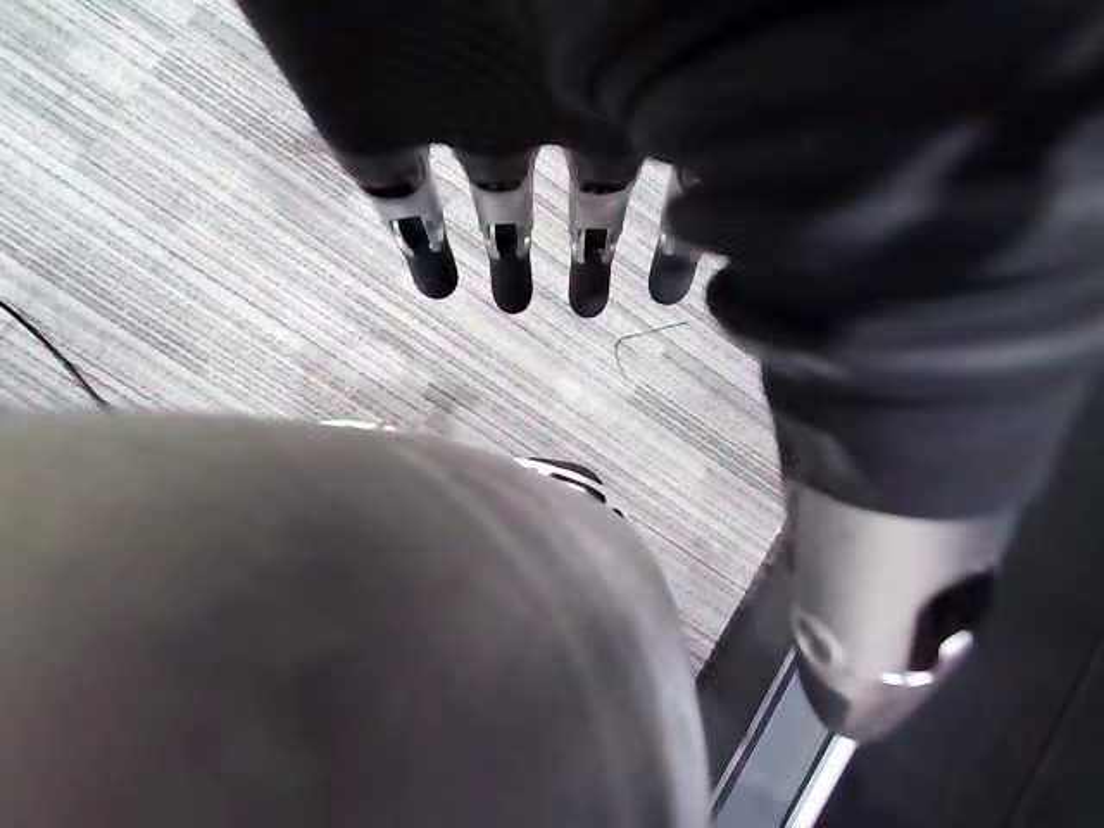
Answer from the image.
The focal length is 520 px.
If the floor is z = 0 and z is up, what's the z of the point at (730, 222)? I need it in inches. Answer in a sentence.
Its height is 22.5 inches.
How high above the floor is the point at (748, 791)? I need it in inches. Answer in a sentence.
Its height is 6.1 inches.
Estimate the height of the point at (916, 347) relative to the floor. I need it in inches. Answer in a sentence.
Its height is 22.8 inches.
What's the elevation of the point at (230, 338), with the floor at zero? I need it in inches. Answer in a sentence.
It's 0.0 inches up.
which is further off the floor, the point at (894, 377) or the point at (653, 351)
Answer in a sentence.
It's the point at (894, 377).
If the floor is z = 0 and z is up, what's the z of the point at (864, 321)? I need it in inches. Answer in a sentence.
It's 22.8 inches up.
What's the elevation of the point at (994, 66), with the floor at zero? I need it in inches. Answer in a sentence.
Its height is 23.3 inches.
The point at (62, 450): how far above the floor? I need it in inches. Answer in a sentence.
It's 20.8 inches up.
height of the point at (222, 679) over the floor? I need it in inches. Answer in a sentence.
It's 21.7 inches up.
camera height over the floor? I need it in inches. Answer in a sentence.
The camera is at 24.7 inches.
